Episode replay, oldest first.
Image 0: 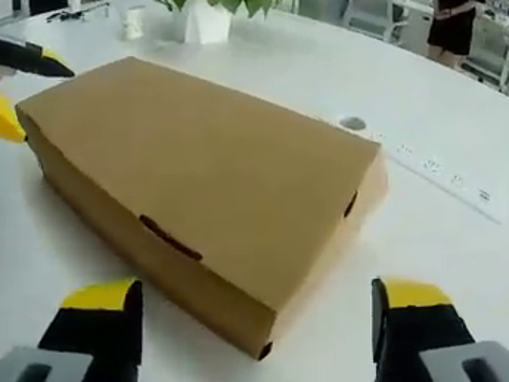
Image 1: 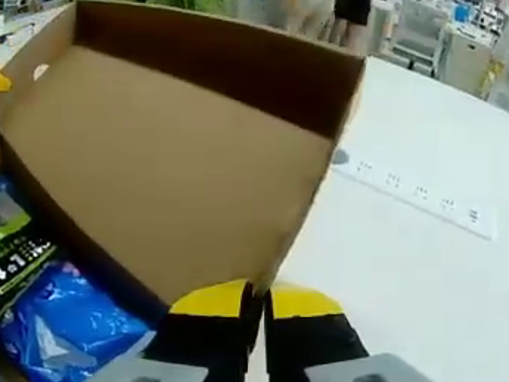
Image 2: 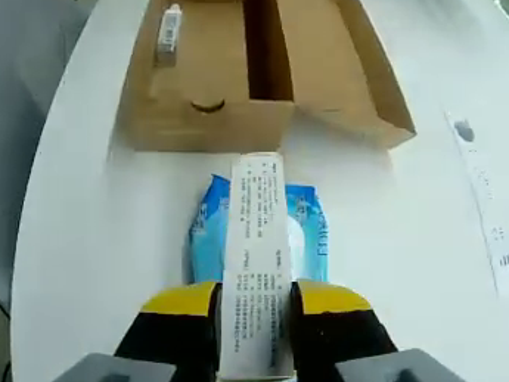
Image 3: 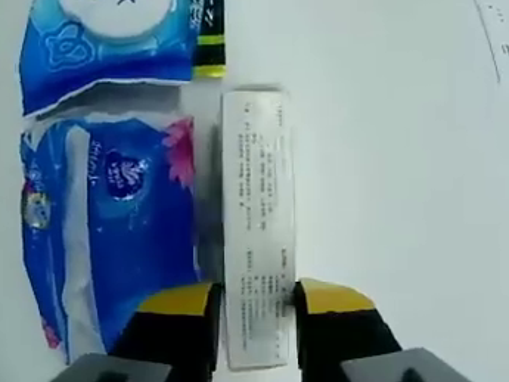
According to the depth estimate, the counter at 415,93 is 19.2 centimetres from the camera.
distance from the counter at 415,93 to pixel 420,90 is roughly 0.7 centimetres
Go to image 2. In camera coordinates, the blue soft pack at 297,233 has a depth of 27.5 centimetres.
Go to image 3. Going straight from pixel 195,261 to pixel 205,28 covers 13.6 centimetres.
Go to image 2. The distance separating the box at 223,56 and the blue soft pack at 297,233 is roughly 25.7 centimetres.
